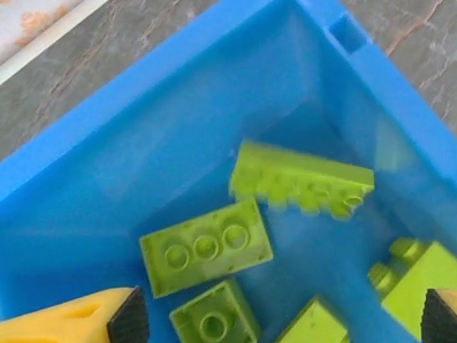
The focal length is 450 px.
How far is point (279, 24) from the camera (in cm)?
16.1
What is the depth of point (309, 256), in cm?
23.5
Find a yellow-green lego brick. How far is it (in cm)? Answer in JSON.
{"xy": [433, 267], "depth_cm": 16.7}
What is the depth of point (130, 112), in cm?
15.0
